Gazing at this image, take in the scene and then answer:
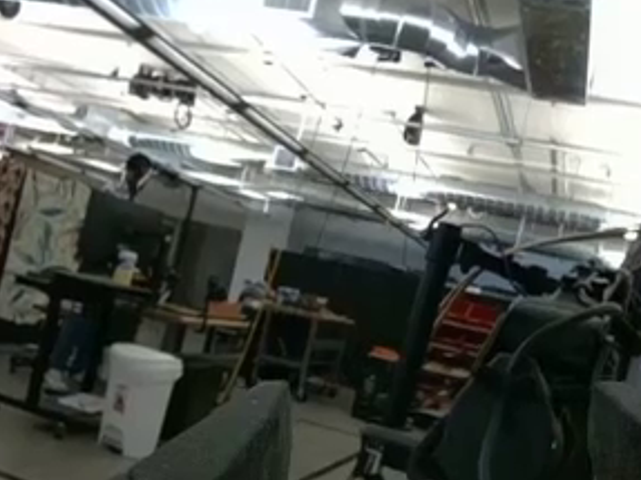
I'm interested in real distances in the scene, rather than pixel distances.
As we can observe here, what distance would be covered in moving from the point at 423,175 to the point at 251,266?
4.845 ft

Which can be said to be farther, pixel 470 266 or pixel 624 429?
pixel 470 266

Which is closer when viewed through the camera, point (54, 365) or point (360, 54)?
point (360, 54)

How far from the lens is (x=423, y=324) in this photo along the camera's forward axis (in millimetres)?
1335

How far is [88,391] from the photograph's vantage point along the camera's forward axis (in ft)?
15.68

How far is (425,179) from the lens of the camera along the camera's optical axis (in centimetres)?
550.3

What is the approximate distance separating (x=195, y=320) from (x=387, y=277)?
1470 millimetres

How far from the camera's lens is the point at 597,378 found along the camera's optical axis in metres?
0.45

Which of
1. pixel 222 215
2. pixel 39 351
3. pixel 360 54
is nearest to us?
pixel 360 54

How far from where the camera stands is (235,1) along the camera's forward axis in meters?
3.97

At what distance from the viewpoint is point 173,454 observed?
8.0 centimetres

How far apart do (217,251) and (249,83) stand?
125.6cm

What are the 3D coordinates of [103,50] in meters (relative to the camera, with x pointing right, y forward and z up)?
(-1.566, 5.504, 1.376)

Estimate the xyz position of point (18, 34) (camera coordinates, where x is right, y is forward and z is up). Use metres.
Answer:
(-2.169, 5.505, 1.478)

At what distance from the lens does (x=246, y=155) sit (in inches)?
222.51

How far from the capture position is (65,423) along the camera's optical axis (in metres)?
4.46

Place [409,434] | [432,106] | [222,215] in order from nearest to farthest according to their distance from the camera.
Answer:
[409,434], [432,106], [222,215]

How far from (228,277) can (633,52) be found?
3191 mm

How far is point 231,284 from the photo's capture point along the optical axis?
551.4cm

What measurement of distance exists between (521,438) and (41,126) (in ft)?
19.23

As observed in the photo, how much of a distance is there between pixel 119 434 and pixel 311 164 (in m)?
2.42

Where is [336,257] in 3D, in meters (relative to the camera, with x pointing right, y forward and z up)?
(0.129, 5.547, -0.143)

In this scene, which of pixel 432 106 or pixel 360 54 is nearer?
pixel 360 54
